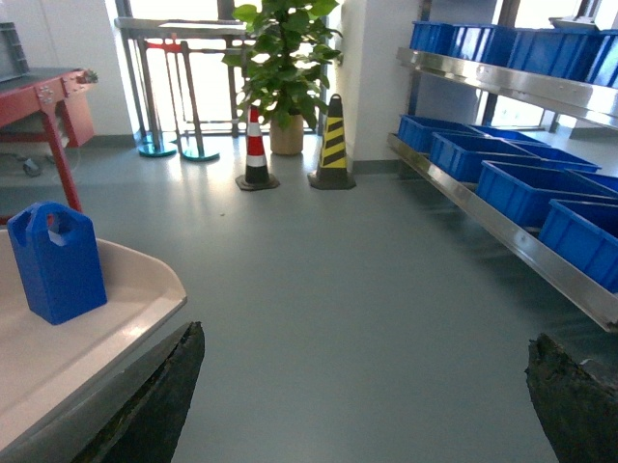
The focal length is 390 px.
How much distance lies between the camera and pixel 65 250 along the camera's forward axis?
0.987ft

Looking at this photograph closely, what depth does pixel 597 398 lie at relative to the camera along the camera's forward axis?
73 mm

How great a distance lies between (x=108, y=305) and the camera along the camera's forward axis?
0.333m

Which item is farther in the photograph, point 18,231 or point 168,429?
point 18,231

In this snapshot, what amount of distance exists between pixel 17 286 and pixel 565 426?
0.398 meters

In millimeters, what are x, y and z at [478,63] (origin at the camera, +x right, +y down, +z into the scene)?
(713, -786, 1674)

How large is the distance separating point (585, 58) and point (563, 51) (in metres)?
0.096

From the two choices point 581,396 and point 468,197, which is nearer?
point 581,396

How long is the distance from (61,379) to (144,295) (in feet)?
0.326

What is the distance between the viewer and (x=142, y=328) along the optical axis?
30.6 cm

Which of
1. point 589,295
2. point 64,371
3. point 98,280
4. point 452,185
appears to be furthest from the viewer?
point 452,185

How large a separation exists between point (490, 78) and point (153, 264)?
1694mm

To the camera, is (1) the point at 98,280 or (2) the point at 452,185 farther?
(2) the point at 452,185

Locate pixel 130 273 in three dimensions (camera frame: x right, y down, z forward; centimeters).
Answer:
(-16.7, 2.8, 34.8)

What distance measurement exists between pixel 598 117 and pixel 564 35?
0.385 m

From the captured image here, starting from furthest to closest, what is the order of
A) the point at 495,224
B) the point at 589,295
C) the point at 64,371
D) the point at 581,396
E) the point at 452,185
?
the point at 452,185 → the point at 495,224 → the point at 589,295 → the point at 64,371 → the point at 581,396

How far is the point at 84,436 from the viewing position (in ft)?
0.207

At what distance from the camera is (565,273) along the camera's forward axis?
52.91 inches

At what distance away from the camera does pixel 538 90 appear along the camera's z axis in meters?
1.347

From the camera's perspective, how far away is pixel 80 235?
1.017ft

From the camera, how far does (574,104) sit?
1.207 metres

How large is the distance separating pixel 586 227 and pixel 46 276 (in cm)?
149.3

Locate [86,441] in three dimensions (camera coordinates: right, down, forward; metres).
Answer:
(-0.037, 0.032, 0.062)
